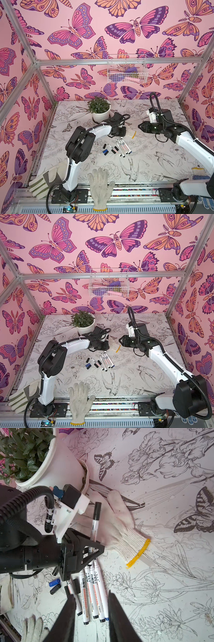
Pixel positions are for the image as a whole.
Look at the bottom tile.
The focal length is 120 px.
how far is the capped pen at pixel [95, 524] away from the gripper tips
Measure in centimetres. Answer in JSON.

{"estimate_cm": 16.7}

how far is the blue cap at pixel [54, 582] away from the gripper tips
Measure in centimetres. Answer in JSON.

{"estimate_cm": 29.0}

